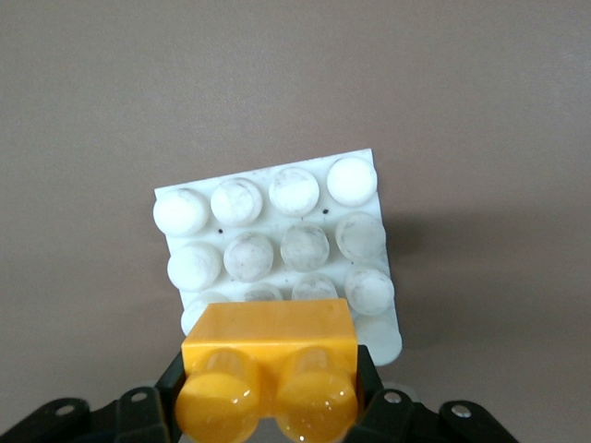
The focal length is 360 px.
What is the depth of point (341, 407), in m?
0.108
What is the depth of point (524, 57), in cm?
19.9
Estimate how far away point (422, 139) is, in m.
0.207
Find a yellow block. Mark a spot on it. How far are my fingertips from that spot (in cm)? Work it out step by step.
Where the fingertips would meet: pixel (275, 360), depth ~ 16.4 cm
Yellow block: pixel (261, 359), depth ~ 12.1 cm
Forward = object depth - fingertip depth = 12.1 - 16.4 = -4.3 cm
Right of the fingertips ~ -0.2 cm
Down from the fingertips ~ -1.7 cm
Straight-line distance = sqrt(forward**2 + right**2 + down**2) = sqrt((-4.3)**2 + (-0.2)**2 + (-1.7)**2) = 4.6 cm
